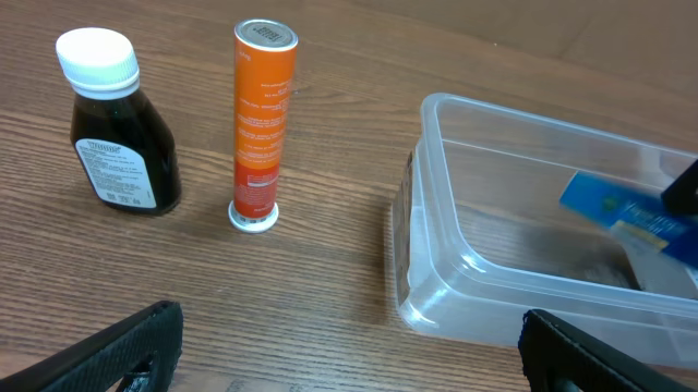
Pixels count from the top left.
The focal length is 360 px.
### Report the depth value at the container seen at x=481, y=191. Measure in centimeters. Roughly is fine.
29 centimeters

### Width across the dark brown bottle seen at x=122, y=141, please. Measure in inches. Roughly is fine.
2 inches

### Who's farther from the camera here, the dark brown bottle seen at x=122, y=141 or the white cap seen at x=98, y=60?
the dark brown bottle

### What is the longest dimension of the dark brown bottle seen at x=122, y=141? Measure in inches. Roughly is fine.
4 inches

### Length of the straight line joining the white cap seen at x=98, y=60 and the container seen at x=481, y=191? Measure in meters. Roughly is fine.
0.26 meters

